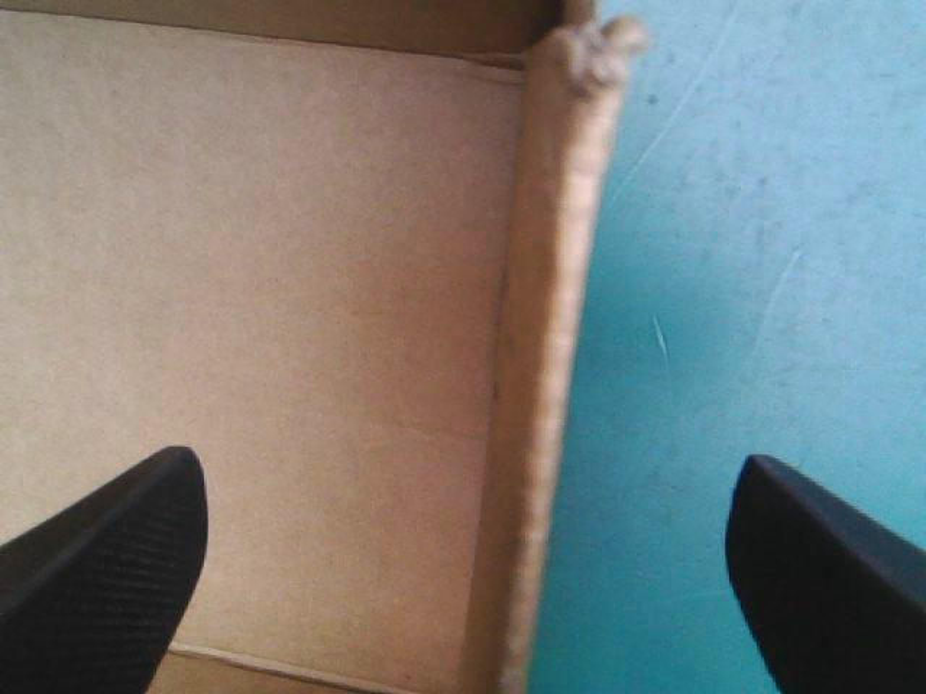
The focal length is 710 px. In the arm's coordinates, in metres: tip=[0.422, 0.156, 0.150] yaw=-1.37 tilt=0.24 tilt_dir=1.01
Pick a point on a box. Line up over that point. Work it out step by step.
Box: pixel (297, 224)
Where the gripper would land: (508, 392)
Offset right in the picture ≈ -0.055 m
Offset up in the picture ≈ 0.041 m
Picture right, in the arm's axes = (cos(yaw), sin(yaw)) = (cos(-1.37), sin(-1.37)) = (0.199, -0.980)
Picture up, in the arm's axes = (-sin(yaw), cos(yaw)) = (0.980, 0.199)
Move = offset right × picture right + offset up × picture up = -0.055 × (0.199, -0.980) + 0.041 × (0.980, 0.199) = (0.029, 0.062) m
Goal = tip + move = (0.422, 0.156) + (0.029, 0.062) = (0.451, 0.218) m
Length of the move = √(0.029² + 0.062²) = 0.068 m
Lined up before moving (within 0.02 m)? 0.068 ≥ 0.02, so no
